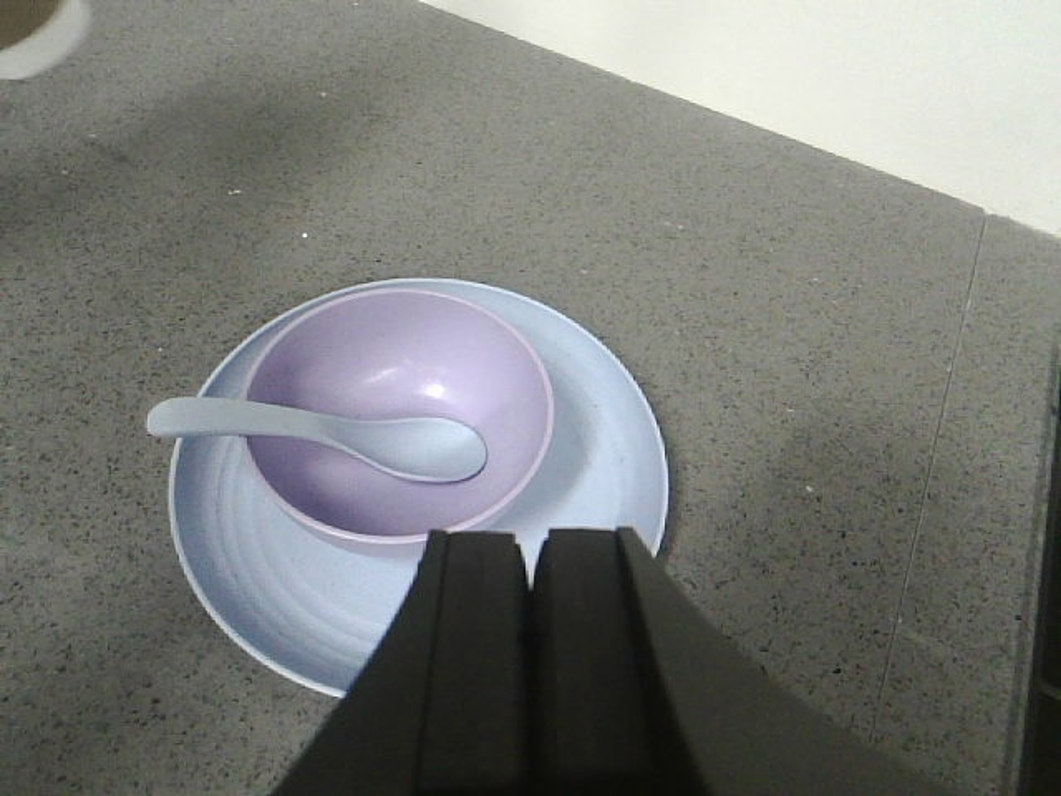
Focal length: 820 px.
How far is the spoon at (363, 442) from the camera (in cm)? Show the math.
True size ≈ 15.1 cm
Opposite edges: (146, 423), (484, 454)
Apparent size = √((484 - 146)² + (454 - 423)²) = 339 px
Distance from the camera = focal length × true size / apparent size = 820 × 15.1 / 339 = 36.5 cm
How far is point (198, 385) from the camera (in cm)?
42.4
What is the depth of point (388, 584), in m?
0.362
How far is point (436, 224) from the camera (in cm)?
51.9
